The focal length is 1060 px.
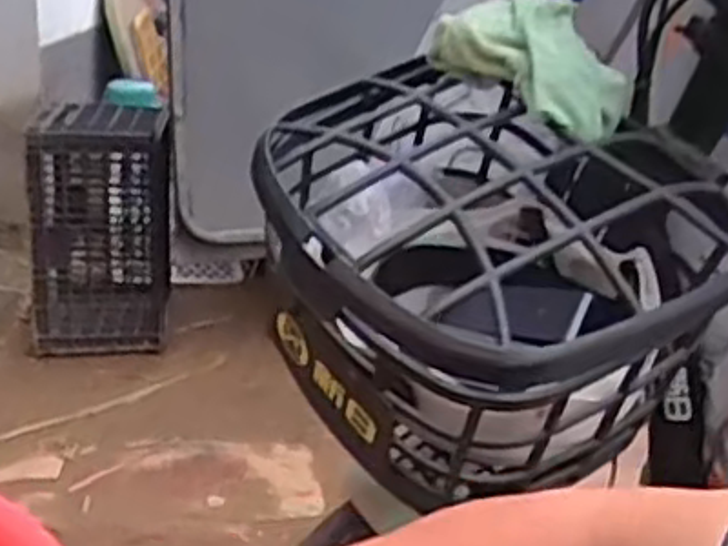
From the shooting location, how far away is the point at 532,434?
0.717 meters

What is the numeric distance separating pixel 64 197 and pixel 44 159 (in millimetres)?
105

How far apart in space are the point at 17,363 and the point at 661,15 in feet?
5.647

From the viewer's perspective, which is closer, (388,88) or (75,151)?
(388,88)

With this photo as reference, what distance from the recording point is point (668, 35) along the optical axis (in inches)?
34.37

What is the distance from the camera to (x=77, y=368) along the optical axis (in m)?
2.181

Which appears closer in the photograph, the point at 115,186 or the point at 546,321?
the point at 546,321

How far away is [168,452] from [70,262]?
64.2cm

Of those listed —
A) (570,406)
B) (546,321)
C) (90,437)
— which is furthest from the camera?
(90,437)

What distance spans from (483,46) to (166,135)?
4.632 ft

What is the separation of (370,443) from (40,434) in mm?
1256

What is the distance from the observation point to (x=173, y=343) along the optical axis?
91.92 inches

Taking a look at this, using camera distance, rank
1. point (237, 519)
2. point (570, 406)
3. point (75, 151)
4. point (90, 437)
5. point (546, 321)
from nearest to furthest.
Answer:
point (570, 406), point (546, 321), point (237, 519), point (90, 437), point (75, 151)

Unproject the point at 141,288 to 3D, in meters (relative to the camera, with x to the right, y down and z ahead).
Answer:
(-0.498, 0.035, 2.329)

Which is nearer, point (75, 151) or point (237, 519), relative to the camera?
point (237, 519)

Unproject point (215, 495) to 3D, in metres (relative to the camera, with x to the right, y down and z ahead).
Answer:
(-0.237, 0.357, 1.680)

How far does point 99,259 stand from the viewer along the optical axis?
7.567 feet

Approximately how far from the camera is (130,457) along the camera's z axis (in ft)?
5.940

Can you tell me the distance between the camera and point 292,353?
2.754 ft

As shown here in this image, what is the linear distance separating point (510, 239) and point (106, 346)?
1542mm

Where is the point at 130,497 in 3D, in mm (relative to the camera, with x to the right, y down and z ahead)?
(-377, 363, 1684)

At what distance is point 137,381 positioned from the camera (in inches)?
83.39

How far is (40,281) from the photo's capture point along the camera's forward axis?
2.311m
